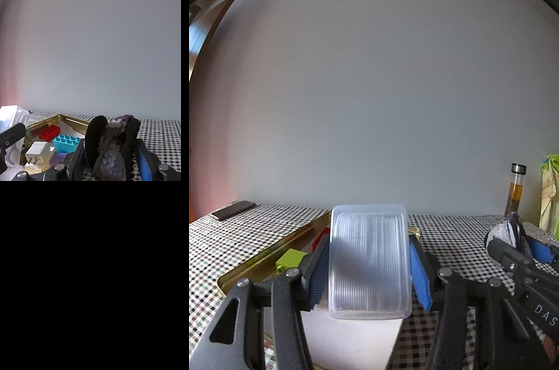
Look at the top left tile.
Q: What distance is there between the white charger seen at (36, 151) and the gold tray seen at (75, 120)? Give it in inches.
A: 7.1
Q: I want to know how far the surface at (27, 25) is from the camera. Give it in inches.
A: 25.7
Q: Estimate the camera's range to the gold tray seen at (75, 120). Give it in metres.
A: 0.375
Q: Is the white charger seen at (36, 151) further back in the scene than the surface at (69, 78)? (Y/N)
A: N
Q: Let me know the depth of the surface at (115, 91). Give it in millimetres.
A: 505
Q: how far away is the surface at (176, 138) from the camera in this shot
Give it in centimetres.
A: 28.9
